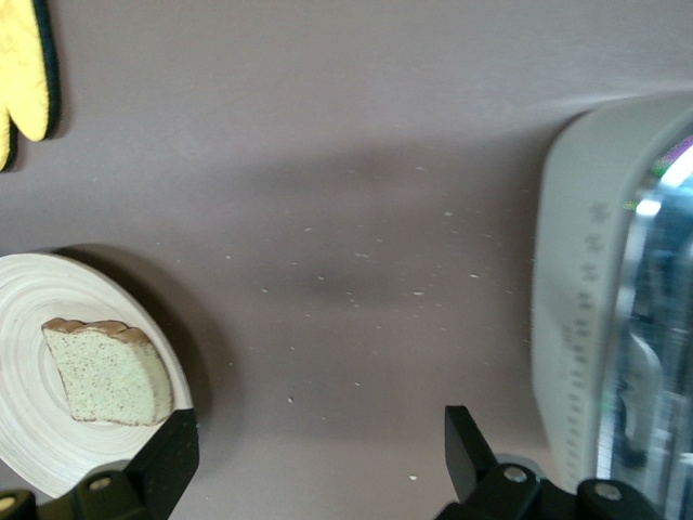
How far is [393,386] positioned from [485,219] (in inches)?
6.79

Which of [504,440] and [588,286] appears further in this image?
[504,440]

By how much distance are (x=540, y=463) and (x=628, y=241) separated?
303 mm

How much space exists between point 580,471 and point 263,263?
0.281 meters

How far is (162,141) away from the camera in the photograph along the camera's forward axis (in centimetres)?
37.0

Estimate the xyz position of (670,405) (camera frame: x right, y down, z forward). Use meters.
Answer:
(0.120, 0.054, 0.155)

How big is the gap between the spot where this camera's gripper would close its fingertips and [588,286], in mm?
126

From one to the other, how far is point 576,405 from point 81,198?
1.472 feet

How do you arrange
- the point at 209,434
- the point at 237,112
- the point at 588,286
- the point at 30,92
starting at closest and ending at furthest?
the point at 588,286
the point at 237,112
the point at 30,92
the point at 209,434

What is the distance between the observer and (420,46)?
30.0 centimetres

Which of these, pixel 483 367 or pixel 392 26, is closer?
pixel 392 26

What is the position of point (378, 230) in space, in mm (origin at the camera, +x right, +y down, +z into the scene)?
(24, -26, 346)

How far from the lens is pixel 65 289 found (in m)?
0.406

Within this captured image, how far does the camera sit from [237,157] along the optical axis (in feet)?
1.173

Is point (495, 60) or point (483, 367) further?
point (483, 367)

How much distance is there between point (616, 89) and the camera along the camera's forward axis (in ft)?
0.915

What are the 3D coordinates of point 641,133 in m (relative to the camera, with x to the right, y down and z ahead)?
(0.111, -0.049, 0.158)

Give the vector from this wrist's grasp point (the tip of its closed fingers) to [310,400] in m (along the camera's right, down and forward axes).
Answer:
(-0.028, 0.077, 0.249)

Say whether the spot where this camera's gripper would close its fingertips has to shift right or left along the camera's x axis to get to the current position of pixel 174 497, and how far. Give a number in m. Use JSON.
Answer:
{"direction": "left", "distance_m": 0.043}

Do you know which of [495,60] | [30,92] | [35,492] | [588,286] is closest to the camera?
[588,286]

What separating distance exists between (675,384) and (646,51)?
0.228m

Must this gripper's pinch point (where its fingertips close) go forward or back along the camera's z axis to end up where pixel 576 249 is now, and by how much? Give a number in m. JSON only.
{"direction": "forward", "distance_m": 0.038}

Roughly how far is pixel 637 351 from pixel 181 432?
163mm

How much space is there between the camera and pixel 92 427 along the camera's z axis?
0.475 meters

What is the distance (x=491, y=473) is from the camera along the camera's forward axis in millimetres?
105

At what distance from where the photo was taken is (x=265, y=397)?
0.425m

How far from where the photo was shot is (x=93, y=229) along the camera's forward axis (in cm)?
41.8
